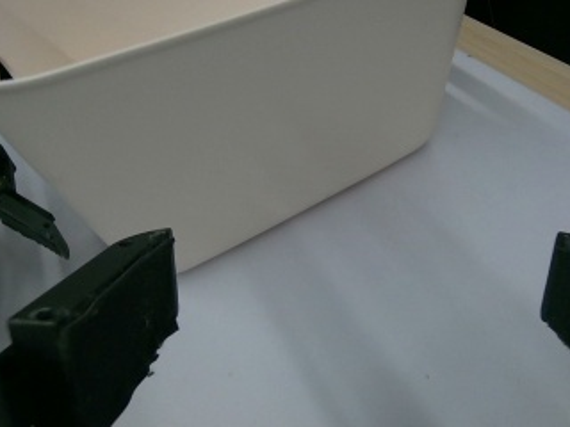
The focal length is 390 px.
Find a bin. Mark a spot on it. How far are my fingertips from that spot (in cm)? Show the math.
Where the fingertips would meet: pixel (350, 235), depth ≈ 11.2 cm
Bin: pixel (198, 112), depth ≈ 16.4 cm
Ahead = object depth - fingertip depth = 16.4 - 11.2 = 5.2 cm
Right of the fingertips ≈ -6.0 cm
Down from the fingertips ≈ -4.9 cm
Distance = √(ahead² + right² + down²) = √(5.2² + (-6.0)² + (-4.9)²) = 9.3 cm
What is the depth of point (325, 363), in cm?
21.1
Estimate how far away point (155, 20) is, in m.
0.29
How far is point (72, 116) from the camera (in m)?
0.14
